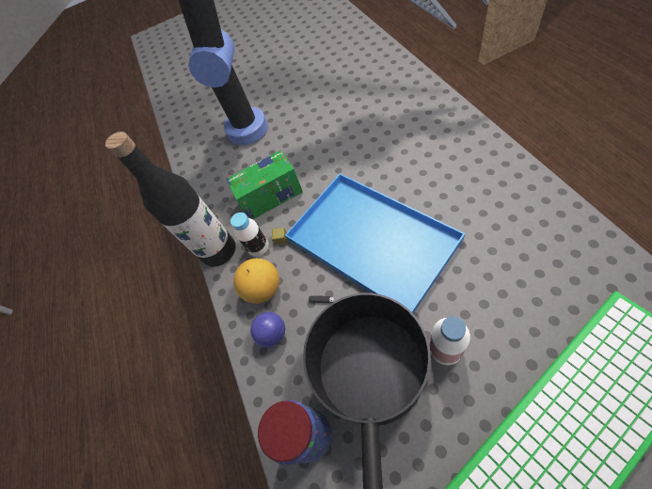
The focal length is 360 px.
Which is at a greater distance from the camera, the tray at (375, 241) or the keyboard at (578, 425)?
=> The tray.
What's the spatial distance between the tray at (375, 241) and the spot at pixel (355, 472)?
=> Around 36.7 cm.
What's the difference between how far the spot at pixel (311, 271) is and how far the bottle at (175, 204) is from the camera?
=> Around 11.2 cm.
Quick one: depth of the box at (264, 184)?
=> Around 69.4 cm.
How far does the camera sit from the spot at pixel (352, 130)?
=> Around 82.7 cm.
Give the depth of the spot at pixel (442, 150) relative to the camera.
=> Around 74.6 cm.
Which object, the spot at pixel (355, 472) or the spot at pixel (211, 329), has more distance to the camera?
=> The spot at pixel (211, 329).
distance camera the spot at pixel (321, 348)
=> Around 56.9 cm.
